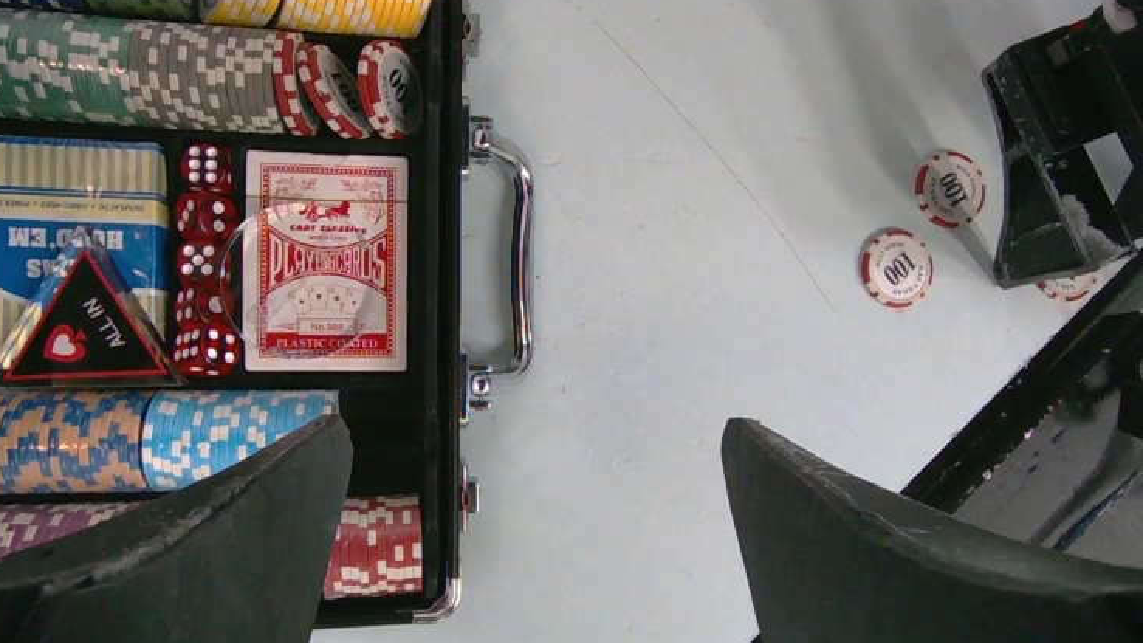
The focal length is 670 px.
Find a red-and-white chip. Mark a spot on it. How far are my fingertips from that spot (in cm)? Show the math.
Where the fingertips would meet: at (529, 431), depth ~ 14.9 cm
Red-and-white chip: at (894, 261), depth ~ 34.4 cm
Ahead = object depth - fingertip depth = 34.4 - 14.9 = 19.5 cm
Right of the fingertips ~ 18.6 cm
Down from the fingertips ~ -6.5 cm
Total distance = sqrt(ahead**2 + right**2 + down**2) = sqrt(19.5**2 + 18.6**2 + (-6.5)**2) = 27.7 cm
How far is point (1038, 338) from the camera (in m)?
0.360
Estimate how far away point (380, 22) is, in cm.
27.1
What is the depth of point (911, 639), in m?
0.073
